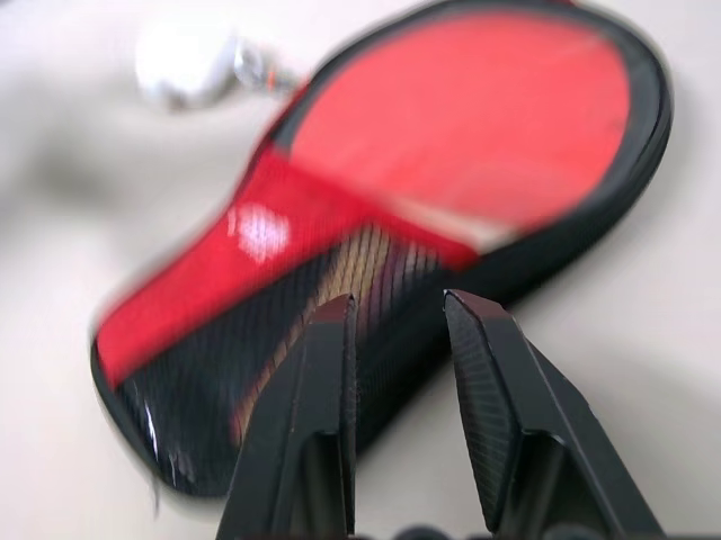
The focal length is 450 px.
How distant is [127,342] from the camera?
16.8cm

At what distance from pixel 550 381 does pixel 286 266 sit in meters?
0.116

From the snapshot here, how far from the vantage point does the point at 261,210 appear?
187mm

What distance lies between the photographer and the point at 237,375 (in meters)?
0.150

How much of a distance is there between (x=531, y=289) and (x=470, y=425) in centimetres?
8.7

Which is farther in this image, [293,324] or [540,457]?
[293,324]

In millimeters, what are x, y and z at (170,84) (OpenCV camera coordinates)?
(-119, -120, 282)

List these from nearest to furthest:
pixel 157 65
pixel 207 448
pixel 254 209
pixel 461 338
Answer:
pixel 461 338, pixel 207 448, pixel 254 209, pixel 157 65

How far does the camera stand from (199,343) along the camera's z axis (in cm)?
16.0

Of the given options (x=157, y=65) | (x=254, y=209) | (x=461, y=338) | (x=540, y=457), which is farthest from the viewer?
(x=157, y=65)

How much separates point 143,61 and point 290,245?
7.99 inches

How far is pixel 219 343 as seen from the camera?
158mm

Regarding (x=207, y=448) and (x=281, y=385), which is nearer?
(x=281, y=385)

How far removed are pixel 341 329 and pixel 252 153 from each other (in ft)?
0.548

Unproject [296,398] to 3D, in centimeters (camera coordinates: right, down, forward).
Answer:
(-0.9, 1.9, 6.4)

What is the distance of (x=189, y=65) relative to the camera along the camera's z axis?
0.274 m

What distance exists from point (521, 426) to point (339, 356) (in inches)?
1.10

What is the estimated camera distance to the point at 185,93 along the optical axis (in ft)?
0.926

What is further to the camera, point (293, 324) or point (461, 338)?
point (293, 324)

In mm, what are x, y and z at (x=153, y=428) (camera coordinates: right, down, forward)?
(-67, 52, 146)

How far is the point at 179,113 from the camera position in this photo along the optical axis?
282 millimetres

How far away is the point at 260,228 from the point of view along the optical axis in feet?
0.596
